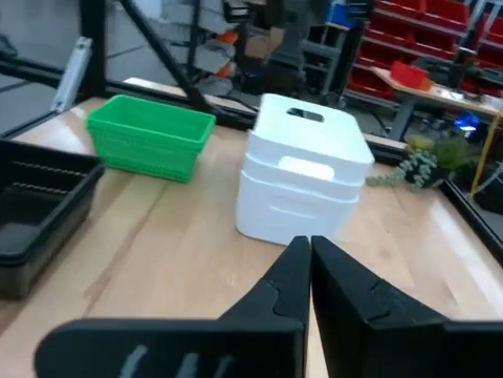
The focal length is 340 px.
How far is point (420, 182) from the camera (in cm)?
60.9
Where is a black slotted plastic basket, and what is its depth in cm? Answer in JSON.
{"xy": [17, 187], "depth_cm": 35.3}
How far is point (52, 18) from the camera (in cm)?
322.1
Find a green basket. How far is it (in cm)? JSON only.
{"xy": [150, 135], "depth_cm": 41.8}
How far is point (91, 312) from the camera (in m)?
0.272
